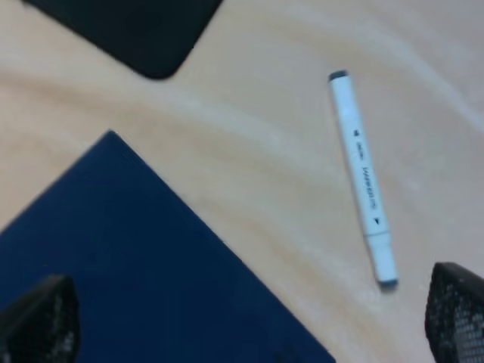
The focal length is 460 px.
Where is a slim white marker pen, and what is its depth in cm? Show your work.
Location: (372, 215)
Opposite edges: (338, 71), (389, 287)
Apparent span = sqrt((389 - 338)^2 + (287 - 71)^2) = 222 px
True span ≈ 15.5 cm
Distance = focal length * true span / apparent span = 460 * 15.5 / 222 = 32.1 cm
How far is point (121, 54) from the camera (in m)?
0.313
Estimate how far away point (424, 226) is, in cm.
32.7
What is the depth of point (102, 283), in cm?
28.9
